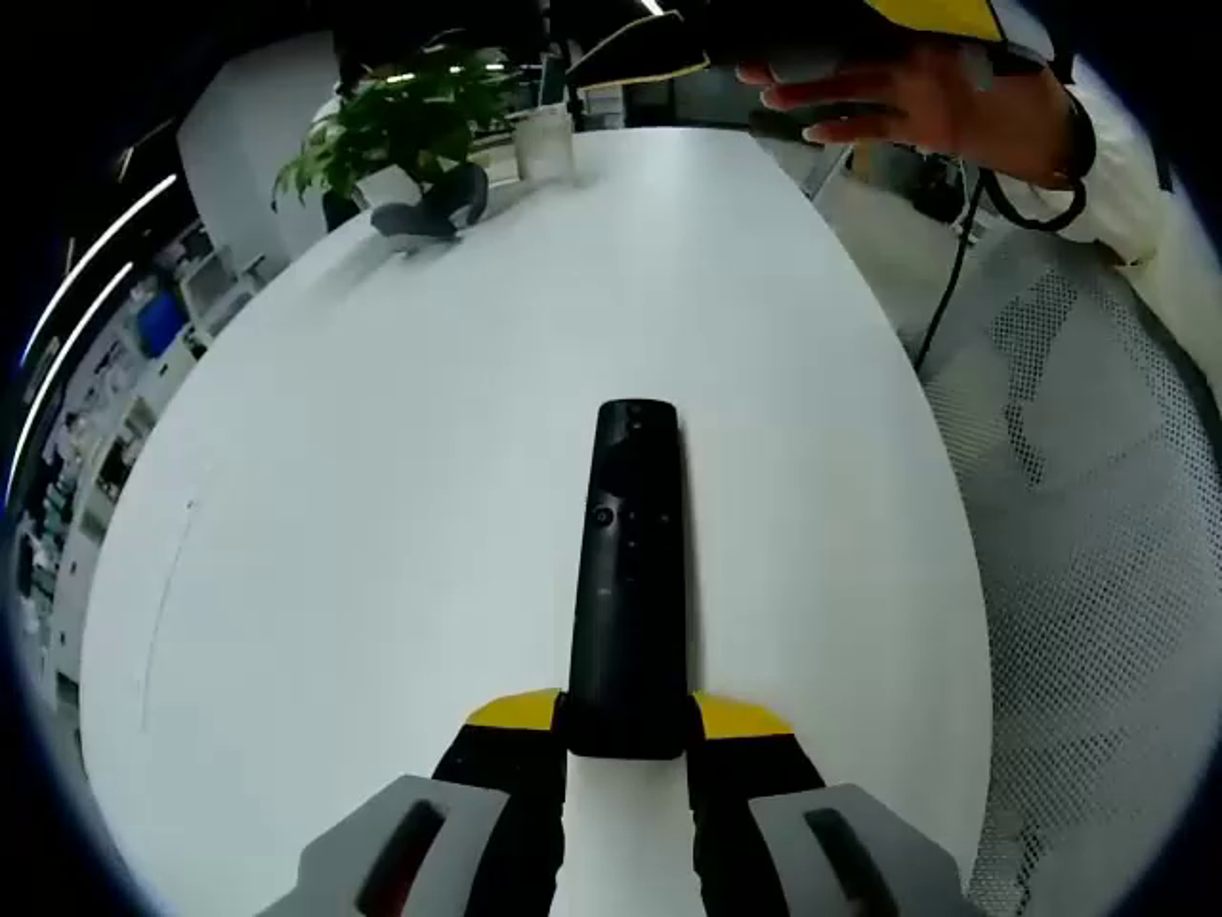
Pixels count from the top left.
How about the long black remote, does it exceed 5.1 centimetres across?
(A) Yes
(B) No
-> (B) No
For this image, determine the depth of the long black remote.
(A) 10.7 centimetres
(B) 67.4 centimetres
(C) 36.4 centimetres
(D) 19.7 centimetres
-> (A) 10.7 centimetres
